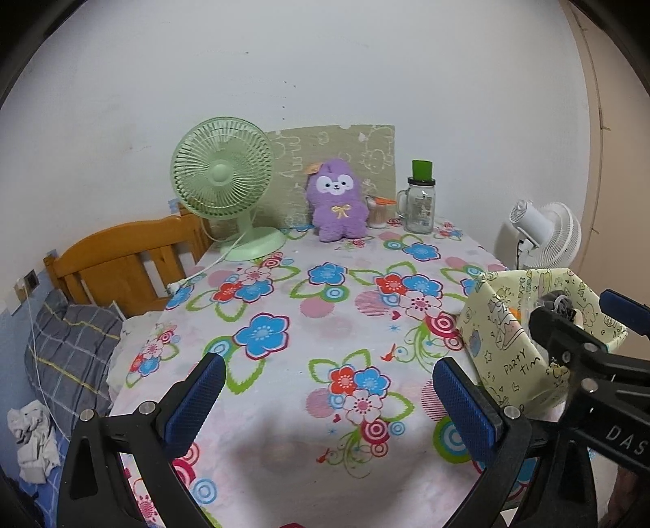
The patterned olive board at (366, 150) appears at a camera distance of 622 mm.
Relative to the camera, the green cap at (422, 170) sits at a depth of 533 mm.
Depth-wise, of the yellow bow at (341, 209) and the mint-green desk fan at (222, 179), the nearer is the mint-green desk fan.
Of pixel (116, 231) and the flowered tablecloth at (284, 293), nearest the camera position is the flowered tablecloth at (284, 293).
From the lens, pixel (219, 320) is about 377 mm away.
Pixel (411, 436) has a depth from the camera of 202 mm.
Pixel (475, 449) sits 61 mm from the camera.
